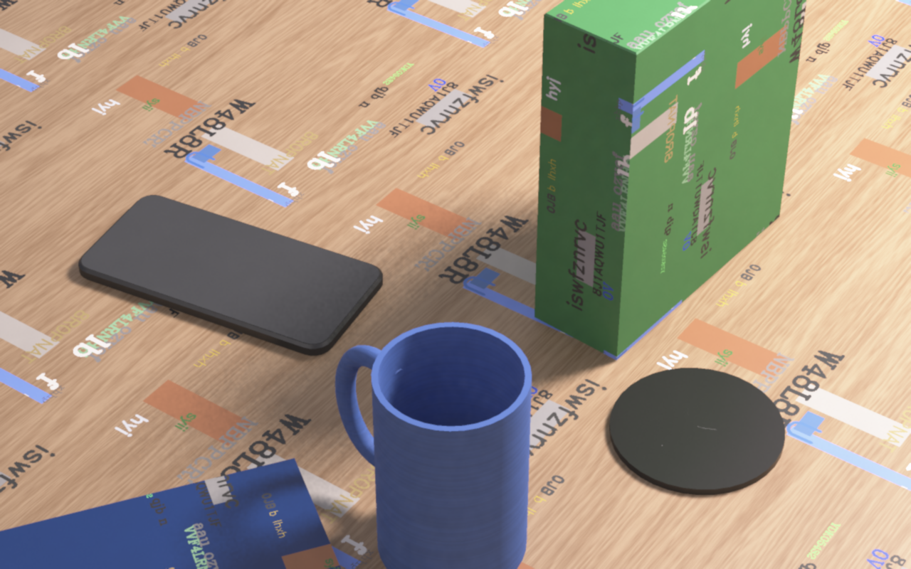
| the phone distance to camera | 1155 mm |
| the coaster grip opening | 89 mm |
